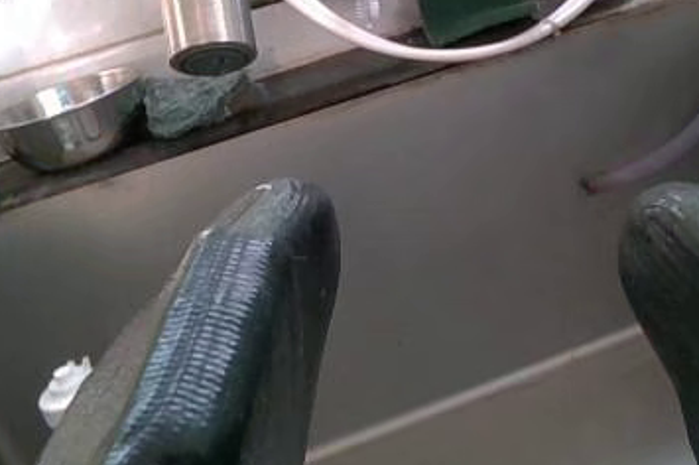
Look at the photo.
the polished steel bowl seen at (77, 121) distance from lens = 41.0 cm
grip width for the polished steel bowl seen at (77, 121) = 7.3 cm
